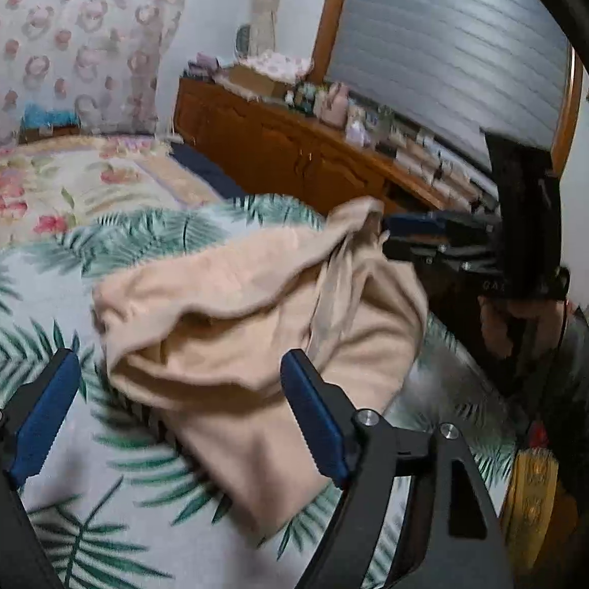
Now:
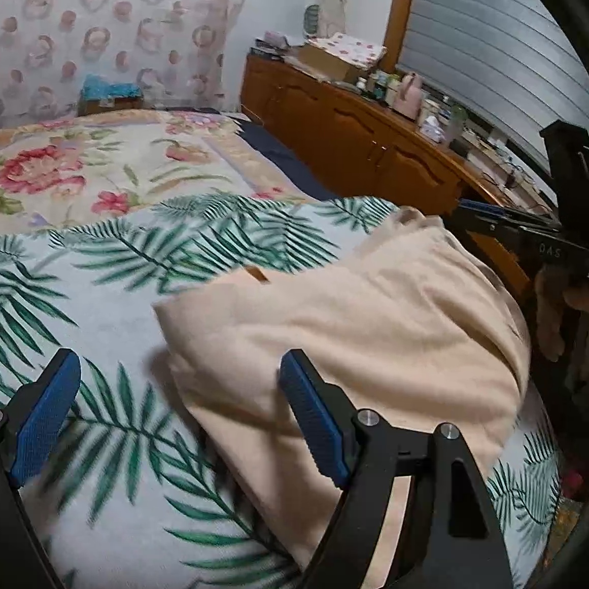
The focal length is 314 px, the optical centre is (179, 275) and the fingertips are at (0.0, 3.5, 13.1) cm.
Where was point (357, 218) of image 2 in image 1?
[254, 214]
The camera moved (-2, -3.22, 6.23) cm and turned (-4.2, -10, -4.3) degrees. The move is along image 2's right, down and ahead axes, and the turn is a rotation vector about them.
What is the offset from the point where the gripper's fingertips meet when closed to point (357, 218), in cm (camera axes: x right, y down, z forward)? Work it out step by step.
Match in image 1: (254, 214)
Lens distortion: too large to triangulate
Depth: about 26.6 cm
Right of the camera: about 17.4 cm
Down from the camera: about -5.5 cm
From the fingertips = (right, down, depth) - fingertips = (17.4, -5.5, 26.6) - (0.0, 3.5, 13.1) = (17.4, -9.0, 13.5) cm
Between the fingers? no
